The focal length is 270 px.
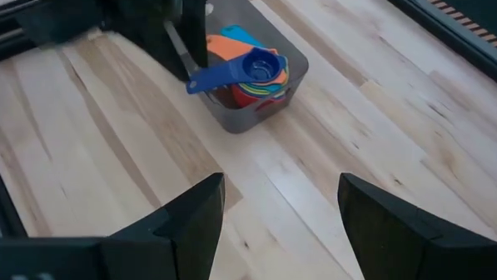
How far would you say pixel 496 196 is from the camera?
1.235ft

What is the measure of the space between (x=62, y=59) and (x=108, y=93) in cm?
10.7

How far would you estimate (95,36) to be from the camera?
0.470 meters

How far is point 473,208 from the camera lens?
1.210ft

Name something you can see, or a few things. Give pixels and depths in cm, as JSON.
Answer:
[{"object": "basket", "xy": [234, 117], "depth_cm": 36.6}]

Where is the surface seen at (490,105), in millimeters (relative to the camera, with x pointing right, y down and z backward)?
(420, -60, -447)

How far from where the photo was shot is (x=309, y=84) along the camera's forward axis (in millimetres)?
448

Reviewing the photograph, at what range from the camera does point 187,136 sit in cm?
39.7

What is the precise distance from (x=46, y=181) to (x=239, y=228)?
0.849 feet

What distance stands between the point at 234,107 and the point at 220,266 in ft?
0.679

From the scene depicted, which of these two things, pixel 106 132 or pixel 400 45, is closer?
pixel 106 132

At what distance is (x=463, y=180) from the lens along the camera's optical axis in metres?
0.386

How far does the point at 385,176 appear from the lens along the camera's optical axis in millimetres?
384

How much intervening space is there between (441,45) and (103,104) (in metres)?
0.614

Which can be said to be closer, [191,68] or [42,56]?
[191,68]

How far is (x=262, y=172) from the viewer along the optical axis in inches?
14.90

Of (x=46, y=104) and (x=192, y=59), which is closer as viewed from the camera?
(x=192, y=59)

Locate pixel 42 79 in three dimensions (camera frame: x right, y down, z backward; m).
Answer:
(-0.320, -0.094, -0.428)
